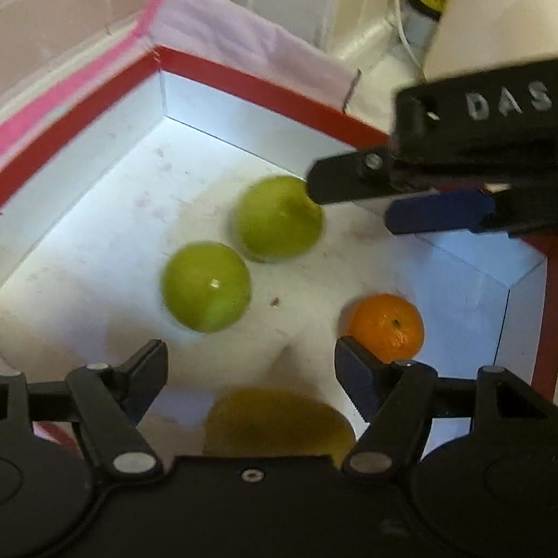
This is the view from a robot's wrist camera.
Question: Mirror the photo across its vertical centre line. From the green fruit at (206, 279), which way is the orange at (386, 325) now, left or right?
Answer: left

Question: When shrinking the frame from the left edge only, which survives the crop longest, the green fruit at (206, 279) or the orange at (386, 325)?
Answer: the orange

